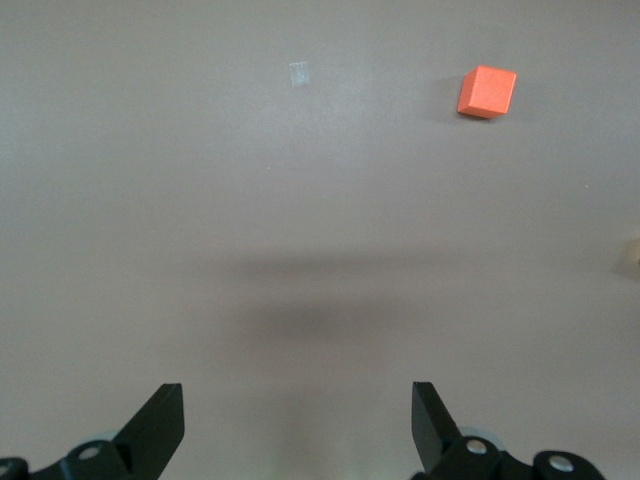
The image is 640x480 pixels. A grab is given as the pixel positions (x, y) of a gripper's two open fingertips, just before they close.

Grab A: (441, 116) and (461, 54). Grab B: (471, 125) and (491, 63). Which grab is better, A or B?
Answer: B

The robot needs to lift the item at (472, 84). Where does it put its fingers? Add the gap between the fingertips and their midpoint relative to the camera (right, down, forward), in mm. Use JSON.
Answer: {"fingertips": [[450, 84], [513, 103]], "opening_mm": 87, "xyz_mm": [209, -197, 504]}

